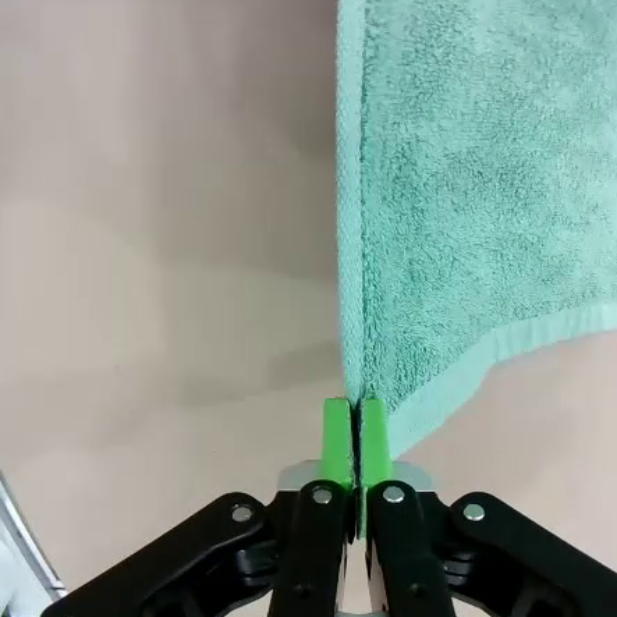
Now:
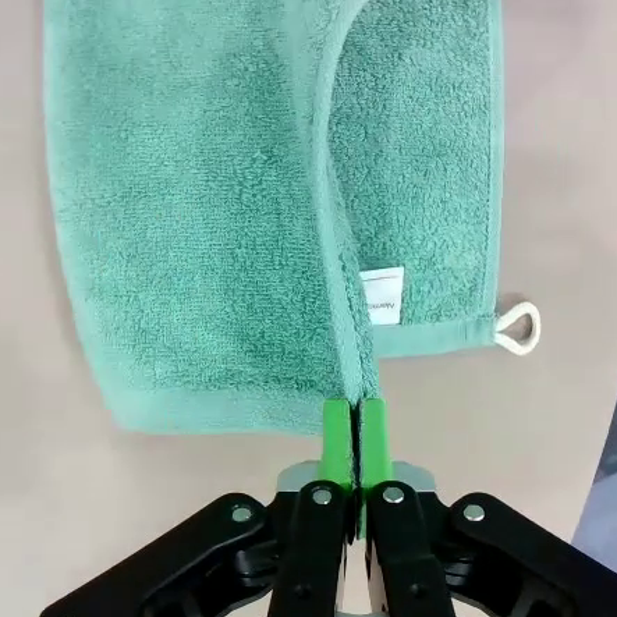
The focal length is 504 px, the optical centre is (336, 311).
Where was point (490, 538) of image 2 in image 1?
on the gripper
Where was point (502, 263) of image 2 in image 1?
out of view
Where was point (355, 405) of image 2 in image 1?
on the gripper
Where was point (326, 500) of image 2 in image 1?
on the gripper
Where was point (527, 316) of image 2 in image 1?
out of view
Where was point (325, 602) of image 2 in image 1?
on the gripper
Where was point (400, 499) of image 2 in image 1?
on the gripper
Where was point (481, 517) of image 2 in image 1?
on the gripper
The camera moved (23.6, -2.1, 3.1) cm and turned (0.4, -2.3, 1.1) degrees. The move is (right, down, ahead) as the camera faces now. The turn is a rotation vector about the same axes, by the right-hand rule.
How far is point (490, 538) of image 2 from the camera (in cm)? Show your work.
In image 1: it moves with the camera, so can't triangulate
Depth by eye ≈ 9.0 cm
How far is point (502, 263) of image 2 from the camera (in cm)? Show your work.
In image 1: out of view, so can't triangulate
Depth by eye ≈ 23.7 cm
